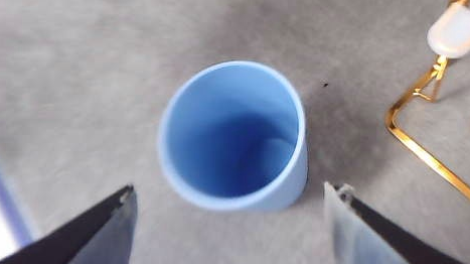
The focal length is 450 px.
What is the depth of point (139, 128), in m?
0.382
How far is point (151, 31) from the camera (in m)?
0.415
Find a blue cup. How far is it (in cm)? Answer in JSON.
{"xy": [232, 148], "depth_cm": 33.1}
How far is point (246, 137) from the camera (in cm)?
33.4
